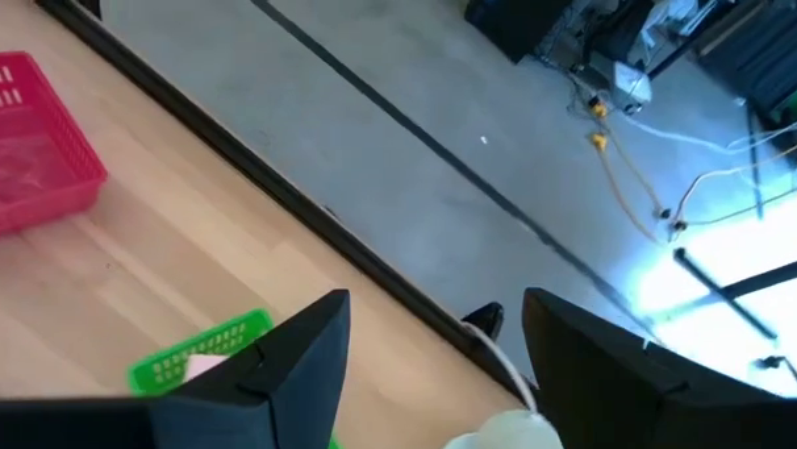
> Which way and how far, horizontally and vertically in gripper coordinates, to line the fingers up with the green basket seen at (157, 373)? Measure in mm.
Left 204 mm, down 165 mm
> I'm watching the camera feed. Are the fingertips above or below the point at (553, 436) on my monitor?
Above
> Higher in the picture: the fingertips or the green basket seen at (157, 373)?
The fingertips
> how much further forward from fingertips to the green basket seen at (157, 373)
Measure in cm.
Around 17.9 cm
